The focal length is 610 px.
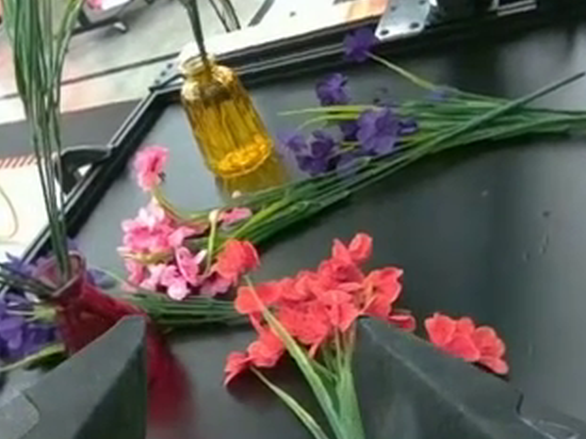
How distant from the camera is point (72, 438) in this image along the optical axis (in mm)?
60

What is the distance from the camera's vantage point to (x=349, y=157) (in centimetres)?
50.6

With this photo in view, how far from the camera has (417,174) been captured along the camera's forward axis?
0.49 meters

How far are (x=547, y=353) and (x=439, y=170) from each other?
180mm

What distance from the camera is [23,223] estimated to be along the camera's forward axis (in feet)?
8.16

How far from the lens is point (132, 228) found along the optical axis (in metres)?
0.49

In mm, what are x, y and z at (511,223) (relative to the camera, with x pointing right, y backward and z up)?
(137, -417, -3)

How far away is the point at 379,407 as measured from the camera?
0.10 m

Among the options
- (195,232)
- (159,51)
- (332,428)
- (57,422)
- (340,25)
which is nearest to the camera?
(57,422)

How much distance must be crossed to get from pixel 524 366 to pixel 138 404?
288 millimetres

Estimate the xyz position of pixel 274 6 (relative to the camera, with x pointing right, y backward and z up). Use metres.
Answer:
(-0.113, -3.297, 1.131)

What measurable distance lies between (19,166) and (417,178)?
2908 millimetres

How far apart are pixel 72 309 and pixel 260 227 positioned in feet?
0.55

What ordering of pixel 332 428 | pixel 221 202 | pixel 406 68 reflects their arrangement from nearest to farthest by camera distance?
pixel 332 428, pixel 221 202, pixel 406 68

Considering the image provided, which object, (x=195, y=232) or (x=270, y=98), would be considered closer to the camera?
(x=195, y=232)

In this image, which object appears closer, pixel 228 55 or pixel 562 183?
pixel 562 183

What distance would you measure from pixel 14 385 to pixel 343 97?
1.223 feet

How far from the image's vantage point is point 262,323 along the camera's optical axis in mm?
388

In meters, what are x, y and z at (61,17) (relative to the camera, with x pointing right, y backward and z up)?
(-0.135, -0.341, 0.118)

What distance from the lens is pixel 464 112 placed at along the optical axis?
0.50 m

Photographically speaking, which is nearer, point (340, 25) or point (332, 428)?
point (332, 428)

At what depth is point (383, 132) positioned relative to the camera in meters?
0.50

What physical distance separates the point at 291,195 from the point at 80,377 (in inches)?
16.60
